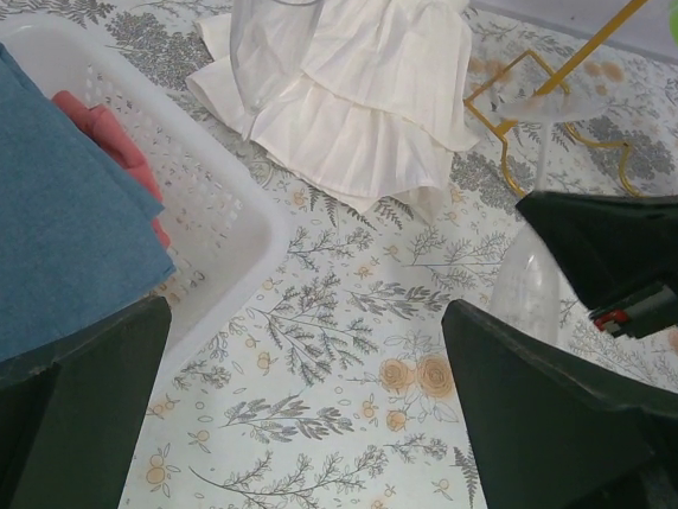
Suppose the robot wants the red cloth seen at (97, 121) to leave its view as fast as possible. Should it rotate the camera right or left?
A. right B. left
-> A
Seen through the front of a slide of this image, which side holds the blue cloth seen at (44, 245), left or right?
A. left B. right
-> A
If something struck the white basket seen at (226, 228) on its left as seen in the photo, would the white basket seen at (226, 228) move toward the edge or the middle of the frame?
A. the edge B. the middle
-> B
